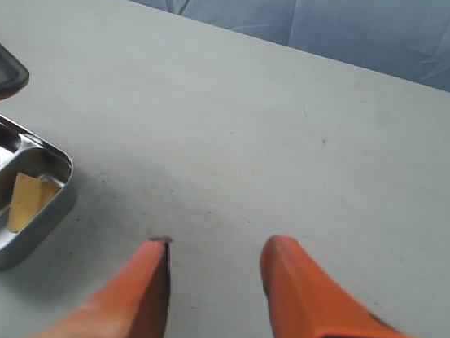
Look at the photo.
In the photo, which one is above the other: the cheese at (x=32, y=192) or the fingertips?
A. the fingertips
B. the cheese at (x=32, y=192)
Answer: B
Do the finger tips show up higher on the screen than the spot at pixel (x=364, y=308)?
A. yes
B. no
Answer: A
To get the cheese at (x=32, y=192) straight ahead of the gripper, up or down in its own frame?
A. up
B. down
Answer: B
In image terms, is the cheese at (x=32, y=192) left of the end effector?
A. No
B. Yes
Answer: B
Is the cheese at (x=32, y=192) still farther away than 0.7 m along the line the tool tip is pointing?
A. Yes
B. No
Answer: B
